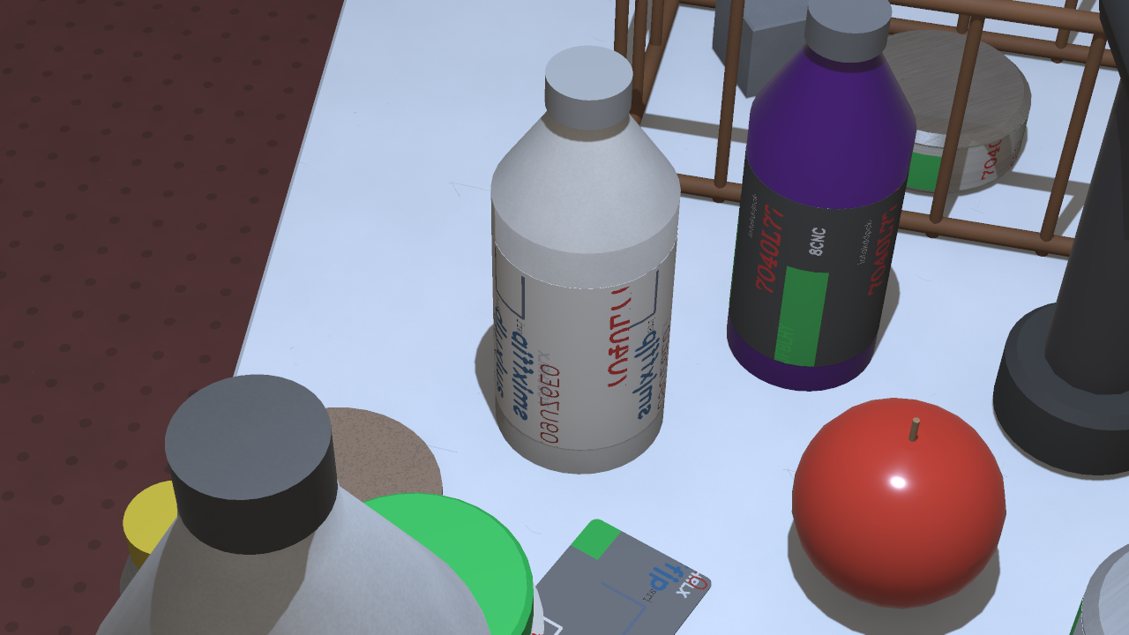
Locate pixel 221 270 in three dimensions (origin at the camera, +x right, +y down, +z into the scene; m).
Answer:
(-0.349, -0.048, 1.891)

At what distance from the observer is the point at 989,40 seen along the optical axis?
36.17 inches

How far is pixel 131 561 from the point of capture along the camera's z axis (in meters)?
0.590

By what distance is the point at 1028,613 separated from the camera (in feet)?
2.260

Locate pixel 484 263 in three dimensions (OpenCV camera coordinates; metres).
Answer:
(-0.035, -0.024, 0.815)

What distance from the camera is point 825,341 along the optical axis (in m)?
0.744

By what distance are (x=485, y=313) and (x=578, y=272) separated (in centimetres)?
14.7

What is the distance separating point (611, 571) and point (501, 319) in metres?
0.103

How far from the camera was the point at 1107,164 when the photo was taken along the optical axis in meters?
0.655

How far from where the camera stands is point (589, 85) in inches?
24.70

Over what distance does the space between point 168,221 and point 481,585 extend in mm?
1451

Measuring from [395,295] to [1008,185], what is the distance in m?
0.288

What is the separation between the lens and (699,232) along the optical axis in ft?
2.727

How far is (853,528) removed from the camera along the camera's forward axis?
25.52 inches

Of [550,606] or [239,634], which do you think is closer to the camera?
[239,634]

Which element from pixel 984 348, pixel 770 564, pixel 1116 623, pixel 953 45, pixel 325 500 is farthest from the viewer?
pixel 953 45

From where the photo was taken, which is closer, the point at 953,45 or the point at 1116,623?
the point at 1116,623
